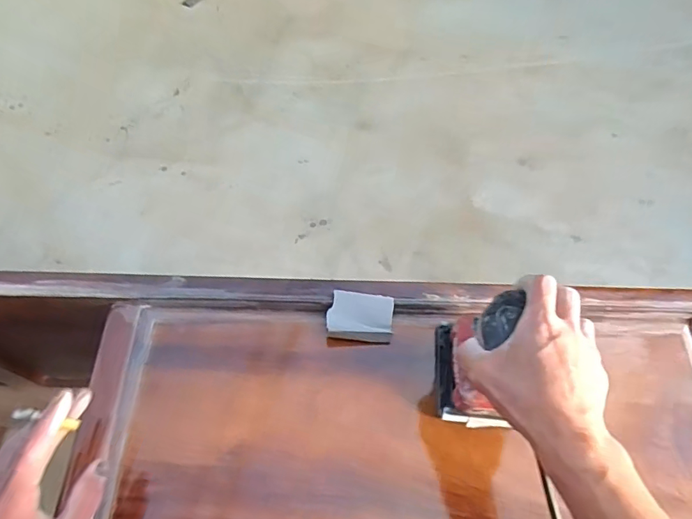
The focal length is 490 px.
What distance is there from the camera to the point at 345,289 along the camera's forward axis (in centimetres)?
53.5

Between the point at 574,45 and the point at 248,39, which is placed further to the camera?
the point at 574,45

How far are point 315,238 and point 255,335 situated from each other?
3.449ft

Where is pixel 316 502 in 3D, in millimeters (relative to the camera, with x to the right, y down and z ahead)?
(-27, 223, 448)

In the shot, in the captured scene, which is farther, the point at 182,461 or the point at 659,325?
the point at 659,325

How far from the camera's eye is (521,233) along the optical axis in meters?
1.57

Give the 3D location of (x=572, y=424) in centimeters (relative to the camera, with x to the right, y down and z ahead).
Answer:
(14.9, 10.9, 32.1)

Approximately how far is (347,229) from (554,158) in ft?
2.68

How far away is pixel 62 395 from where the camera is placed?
40.0cm

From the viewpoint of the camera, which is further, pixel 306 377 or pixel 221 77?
pixel 221 77

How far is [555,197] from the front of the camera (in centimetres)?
166.8

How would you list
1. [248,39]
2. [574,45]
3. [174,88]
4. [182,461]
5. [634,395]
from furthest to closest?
1. [574,45]
2. [248,39]
3. [174,88]
4. [634,395]
5. [182,461]

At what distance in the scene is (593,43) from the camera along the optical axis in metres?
2.42

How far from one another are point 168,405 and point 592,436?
380 millimetres

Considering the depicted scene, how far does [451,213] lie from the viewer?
163.2 centimetres

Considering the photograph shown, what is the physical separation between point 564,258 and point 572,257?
3.0 centimetres

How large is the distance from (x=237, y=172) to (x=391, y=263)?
0.63m

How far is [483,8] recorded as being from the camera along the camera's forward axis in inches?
96.31

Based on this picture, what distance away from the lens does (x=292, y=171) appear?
67.37 inches

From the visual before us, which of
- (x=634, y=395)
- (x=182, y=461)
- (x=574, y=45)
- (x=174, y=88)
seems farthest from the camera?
(x=574, y=45)

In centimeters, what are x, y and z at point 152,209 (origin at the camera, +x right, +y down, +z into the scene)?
(-64.2, -16.4, 161.5)

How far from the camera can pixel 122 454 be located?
0.46 m

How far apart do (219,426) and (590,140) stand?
5.825 ft
